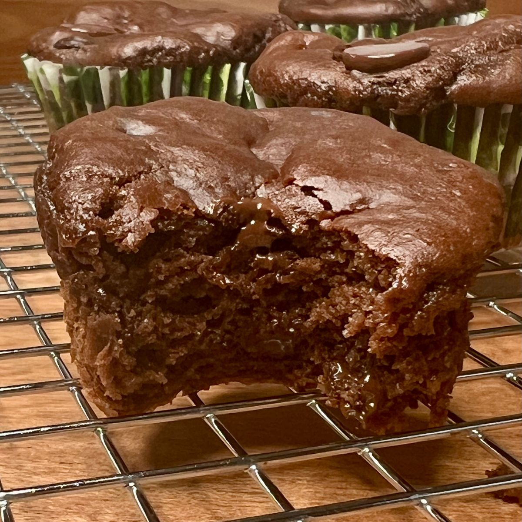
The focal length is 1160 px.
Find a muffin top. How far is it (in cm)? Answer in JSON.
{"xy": [270, 172], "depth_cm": 19.3}
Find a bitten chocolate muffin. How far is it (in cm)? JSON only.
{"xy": [264, 254], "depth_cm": 18.7}
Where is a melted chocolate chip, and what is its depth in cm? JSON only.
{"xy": [383, 55], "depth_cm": 23.5}
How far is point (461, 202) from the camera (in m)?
0.19
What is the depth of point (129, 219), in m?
0.18
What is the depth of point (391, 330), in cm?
17.8
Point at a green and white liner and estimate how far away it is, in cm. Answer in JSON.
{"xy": [130, 88], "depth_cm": 29.1}
